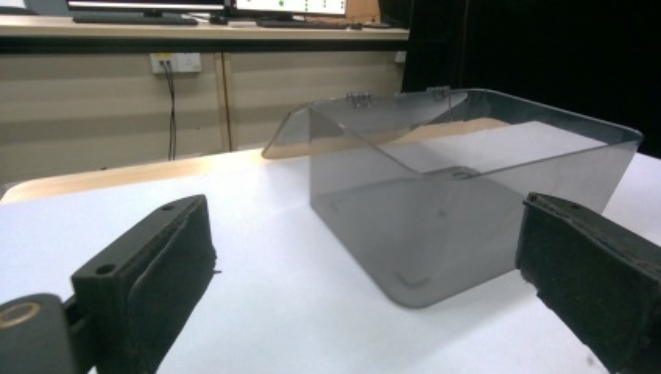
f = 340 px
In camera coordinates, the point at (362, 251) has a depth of 25.2 cm.
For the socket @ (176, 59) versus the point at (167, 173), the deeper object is the socket @ (176, 59).
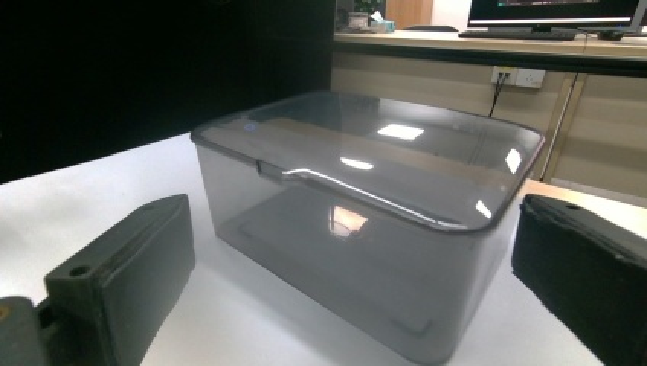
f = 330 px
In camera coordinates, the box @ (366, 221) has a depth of 17.7 cm.
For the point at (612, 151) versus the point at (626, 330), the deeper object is the point at (612, 151).
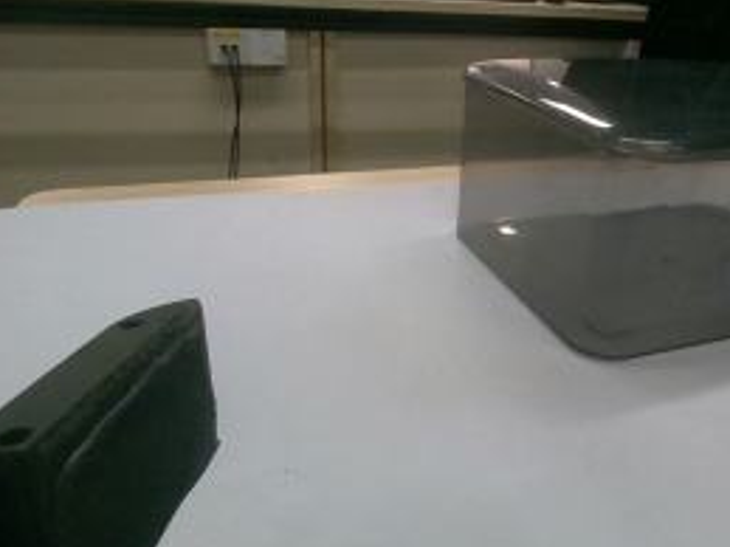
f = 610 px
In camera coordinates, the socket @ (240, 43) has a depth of 137.7 cm.
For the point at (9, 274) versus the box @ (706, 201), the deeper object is the point at (9, 274).
